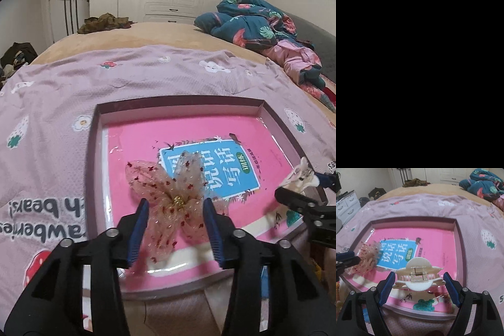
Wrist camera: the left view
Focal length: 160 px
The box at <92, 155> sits 0.164 metres from the camera.
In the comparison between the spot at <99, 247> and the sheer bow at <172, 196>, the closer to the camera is the spot at <99, 247>.
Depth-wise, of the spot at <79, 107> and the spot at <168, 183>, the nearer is the spot at <168, 183>.
